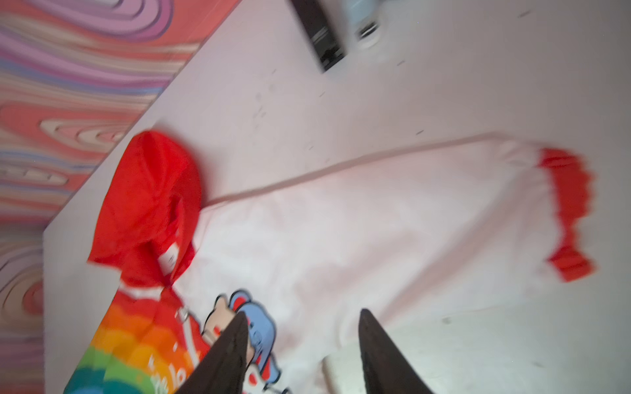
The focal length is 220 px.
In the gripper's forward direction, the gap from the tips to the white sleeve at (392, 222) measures 11.4 cm.
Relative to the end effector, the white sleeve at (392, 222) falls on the right.
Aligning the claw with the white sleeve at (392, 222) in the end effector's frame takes 7.8 cm to the right and 2.5 cm down.
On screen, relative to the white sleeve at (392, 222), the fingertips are lower.
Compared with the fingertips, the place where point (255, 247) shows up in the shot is higher.
